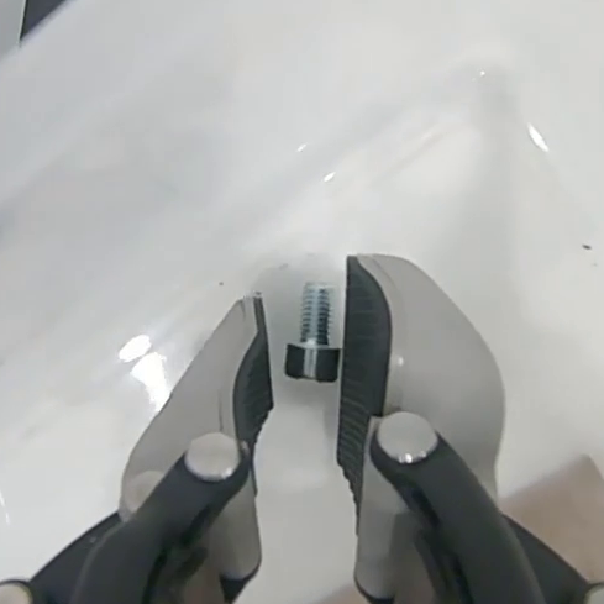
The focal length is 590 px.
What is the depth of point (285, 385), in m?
0.138
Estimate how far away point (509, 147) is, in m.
0.129
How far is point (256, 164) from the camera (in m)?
0.130
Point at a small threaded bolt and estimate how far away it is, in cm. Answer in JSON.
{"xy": [313, 358], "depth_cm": 11.5}
